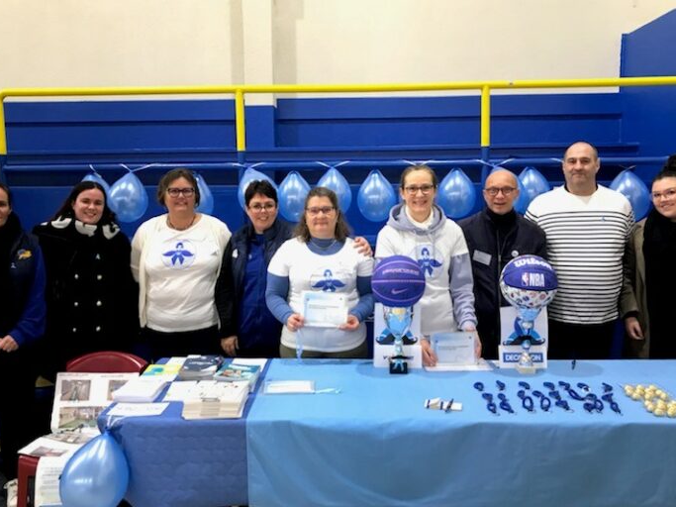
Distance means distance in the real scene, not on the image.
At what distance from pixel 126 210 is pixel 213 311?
1129mm

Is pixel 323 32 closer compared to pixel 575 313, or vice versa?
pixel 575 313

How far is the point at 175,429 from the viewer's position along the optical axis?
5.13ft

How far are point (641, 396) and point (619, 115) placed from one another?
3699 mm

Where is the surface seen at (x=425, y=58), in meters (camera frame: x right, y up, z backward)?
(0.74, 1.66, -4.76)

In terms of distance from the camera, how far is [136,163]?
4.50m

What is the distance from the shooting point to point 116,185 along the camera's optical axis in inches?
125

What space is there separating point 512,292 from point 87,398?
163 cm

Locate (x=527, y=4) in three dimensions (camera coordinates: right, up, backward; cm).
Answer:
(160, 211, -474)

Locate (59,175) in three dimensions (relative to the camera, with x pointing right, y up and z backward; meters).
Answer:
(-2.28, 0.64, -4.57)

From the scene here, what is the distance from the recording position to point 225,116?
4.64m

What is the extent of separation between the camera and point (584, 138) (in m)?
4.79

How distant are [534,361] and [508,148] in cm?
292

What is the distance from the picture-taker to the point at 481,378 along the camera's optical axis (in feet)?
6.35

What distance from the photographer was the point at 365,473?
1.56 m

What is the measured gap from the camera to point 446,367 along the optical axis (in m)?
2.04

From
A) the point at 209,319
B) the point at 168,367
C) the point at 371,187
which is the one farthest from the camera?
the point at 371,187

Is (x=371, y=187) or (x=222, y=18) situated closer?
(x=371, y=187)

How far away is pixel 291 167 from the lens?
12.5 ft

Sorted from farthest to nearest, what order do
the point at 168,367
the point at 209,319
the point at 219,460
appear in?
the point at 209,319 > the point at 168,367 > the point at 219,460

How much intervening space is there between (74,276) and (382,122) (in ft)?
9.95

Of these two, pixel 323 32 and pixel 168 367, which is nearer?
pixel 168 367

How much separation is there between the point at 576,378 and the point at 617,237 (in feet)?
2.43
